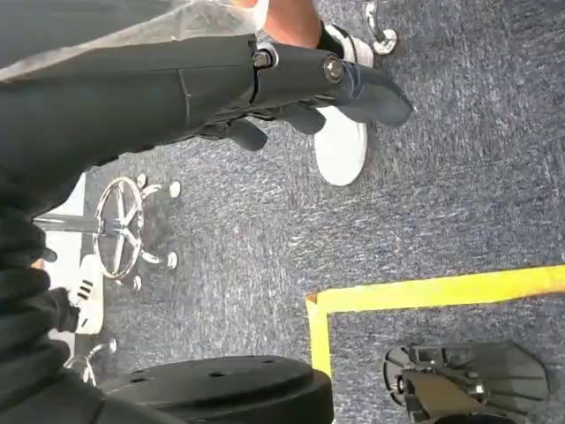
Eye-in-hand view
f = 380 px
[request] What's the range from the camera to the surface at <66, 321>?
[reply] 1.278 m.
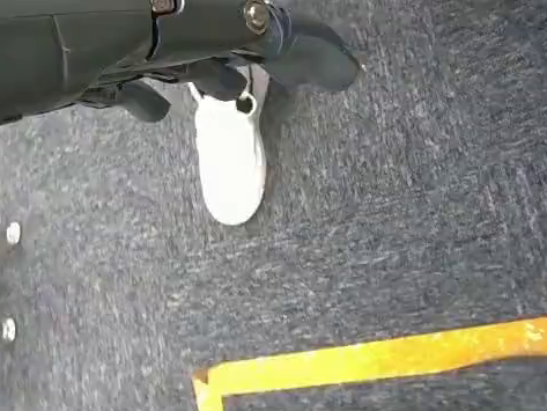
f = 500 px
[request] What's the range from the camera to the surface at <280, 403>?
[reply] 0.639 m.
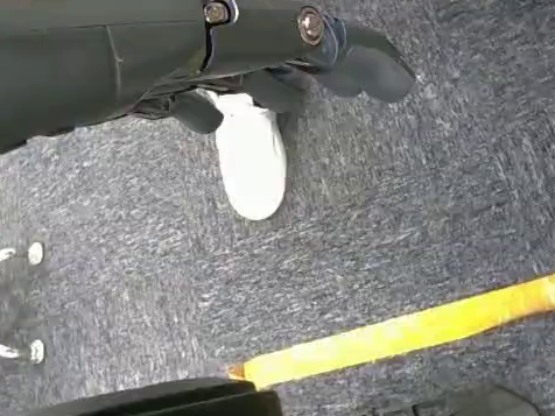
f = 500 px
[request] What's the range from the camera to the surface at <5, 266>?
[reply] 1.082 m.
